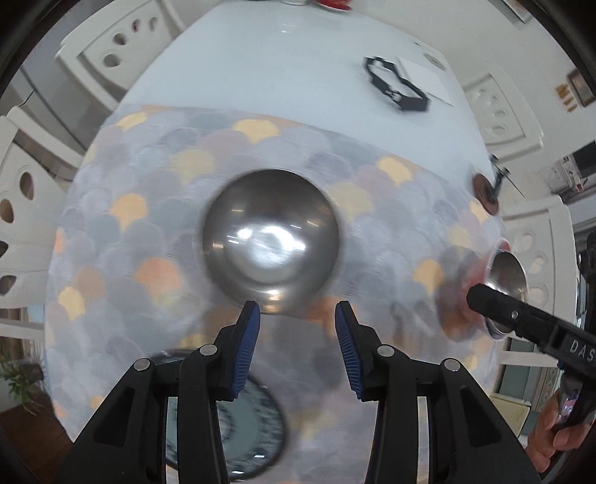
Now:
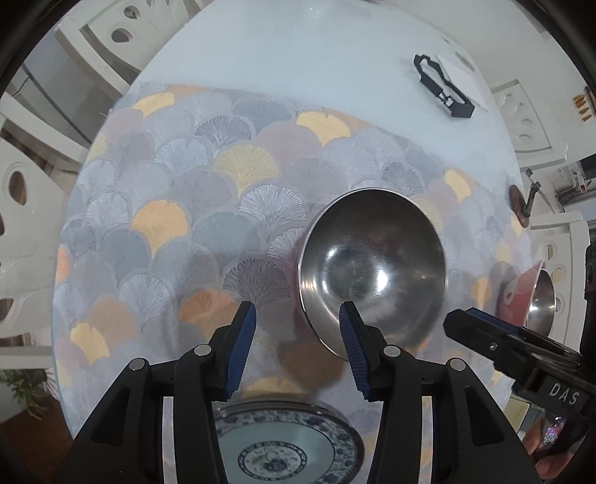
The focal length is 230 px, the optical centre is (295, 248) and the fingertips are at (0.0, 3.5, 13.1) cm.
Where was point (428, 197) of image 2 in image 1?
[357, 182]
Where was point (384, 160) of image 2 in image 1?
[309, 152]
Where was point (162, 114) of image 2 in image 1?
[136, 129]
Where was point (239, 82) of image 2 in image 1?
[198, 99]
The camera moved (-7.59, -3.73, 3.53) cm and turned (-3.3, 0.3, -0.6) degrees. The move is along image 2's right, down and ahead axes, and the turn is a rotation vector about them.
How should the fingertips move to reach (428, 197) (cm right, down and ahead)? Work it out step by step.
Same point in image 1: (357, 182)
Lens distortion: too large to triangulate
Depth by eye ~ 22.0 cm
Right of the camera ~ 14.8 cm
Down from the camera ~ -5.7 cm
Offset = (right, down, depth) - fingertips = (14.8, -5.7, 22.0) - (0.0, 3.5, 13.1) = (14.8, -9.2, 8.9) cm
Between the fingers? no
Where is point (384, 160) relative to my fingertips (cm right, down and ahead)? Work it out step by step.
Same point in image 1: (309, 152)
Lens distortion: too large to triangulate
Depth by eye ~ 21.5 cm
Right of the camera ~ 9.3 cm
Down from the camera ~ -9.3 cm
Offset = (right, down, depth) - fingertips = (9.3, -9.3, 21.5) - (0.0, 3.5, 13.1) = (9.3, -12.8, 8.4) cm
Between the fingers? no
